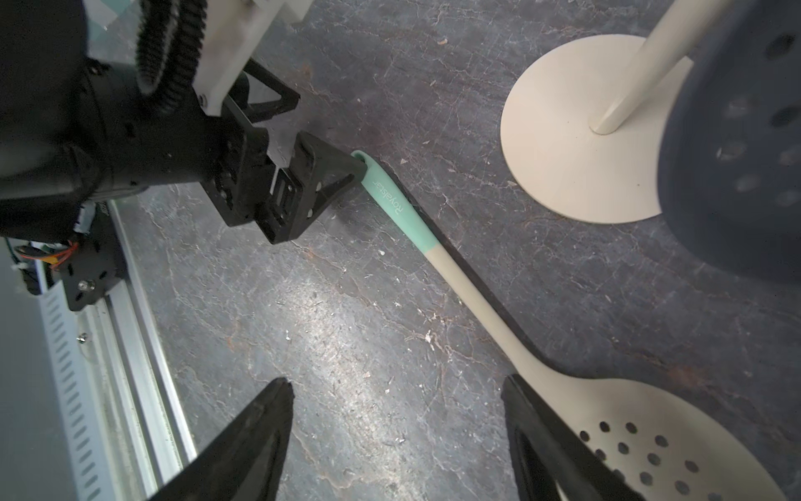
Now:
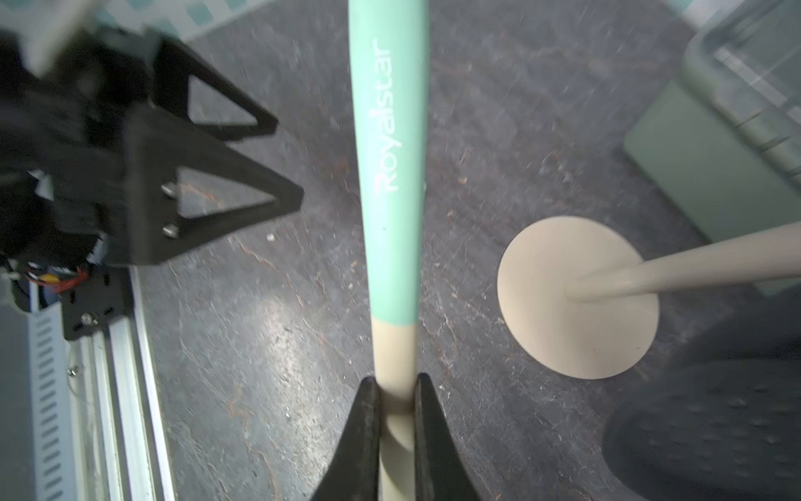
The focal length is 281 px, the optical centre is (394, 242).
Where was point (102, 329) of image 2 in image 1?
[102, 295]
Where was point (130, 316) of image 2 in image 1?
[126, 277]
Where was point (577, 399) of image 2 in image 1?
[624, 249]
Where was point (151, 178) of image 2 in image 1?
moved
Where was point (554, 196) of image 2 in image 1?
[559, 23]
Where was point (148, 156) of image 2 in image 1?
moved
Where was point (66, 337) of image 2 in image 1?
[72, 308]
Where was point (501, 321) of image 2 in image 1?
[512, 183]
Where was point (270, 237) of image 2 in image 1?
hidden
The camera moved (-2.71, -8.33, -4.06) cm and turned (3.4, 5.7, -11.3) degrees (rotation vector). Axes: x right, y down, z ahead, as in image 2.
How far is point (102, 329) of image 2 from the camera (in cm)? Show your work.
Match in image 1: (102, 295)
Lens distortion: small
Corrected for the turn = (102, 295) rotated by (-3.4, -5.7, 11.3) degrees = (27, 251)
Shift in y = 251 - 329 = -78 px
Pixels from centre = 251 - 242 = 9 px
Depth = (focal length * move down - pixels from centre * move ahead) / shift = (281 * (-8.33) - 9 * (-4.06)) / (-78) = (-2340.73 - (-36.54)) / (-78) = -2304.19 / (-78) = 29.5 cm
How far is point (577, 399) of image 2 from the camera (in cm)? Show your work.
Match in image 1: (624, 249)
Lens distortion: small, but non-square pixels can throw off triangulation
Depth: about 24.6 cm
